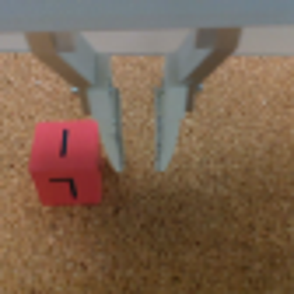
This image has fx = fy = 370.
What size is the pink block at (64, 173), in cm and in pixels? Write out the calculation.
True span ≈ 4.6 cm
Edges: (64, 124), (64, 204)
Span in the image = 204 − 124 = 80 px
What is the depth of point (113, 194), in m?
0.22
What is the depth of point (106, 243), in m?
0.20
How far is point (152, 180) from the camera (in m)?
0.23
